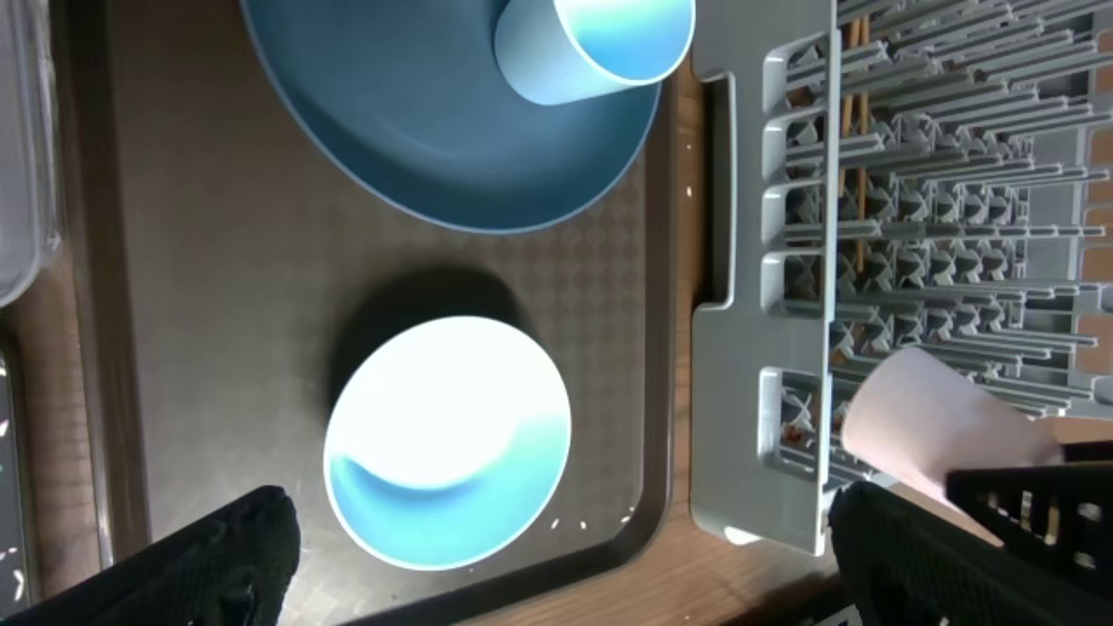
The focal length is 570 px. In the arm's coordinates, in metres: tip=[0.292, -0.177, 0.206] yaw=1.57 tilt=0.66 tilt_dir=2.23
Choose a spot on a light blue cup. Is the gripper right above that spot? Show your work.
Light blue cup: at (449, 426)
Where the gripper would land: (329, 355)
Error right in the image ~ 0.059 m
Error up in the image ~ -0.041 m
Image right, in the arm's axes = (cos(yaw), sin(yaw)) = (cos(1.57), sin(1.57)) = (0.001, 1.000)
Image up, in the arm's axes = (-sin(yaw), cos(yaw)) = (-1.000, 0.001)
Move = error right * image right + error up * image up = 0.059 * (0.001, 1.000) + (-0.041) * (-1.000, 0.001) = (0.041, 0.059) m
Goal = tip + move = (0.292, -0.177) + (0.041, 0.059) = (0.333, -0.118) m
Distance to move = sqrt(0.041**2 + 0.059**2) = 0.072 m
Lined up (within 0.02 m)? 0.072 >= 0.02, so no
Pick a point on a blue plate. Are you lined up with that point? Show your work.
Blue plate: at (489, 162)
Where the gripper would land: (329, 355)
Error right in the image ~ 0.081 m
Error up in the image ~ 0.101 m
Image right, in the arm's axes = (cos(yaw), sin(yaw)) = (cos(1.57), sin(1.57)) = (0.001, 1.000)
Image up, in the arm's axes = (-sin(yaw), cos(yaw)) = (-1.000, 0.001)
Move = error right * image right + error up * image up = 0.081 * (0.001, 1.000) + 0.101 * (-1.000, 0.001) = (-0.101, 0.081) m
Goal = tip + move = (0.292, -0.177) + (-0.101, 0.081) = (0.191, -0.096) m
Distance to move = sqrt((-0.101)**2 + 0.081**2) = 0.129 m
Lined up (within 0.02 m)? 0.129 >= 0.02, so no
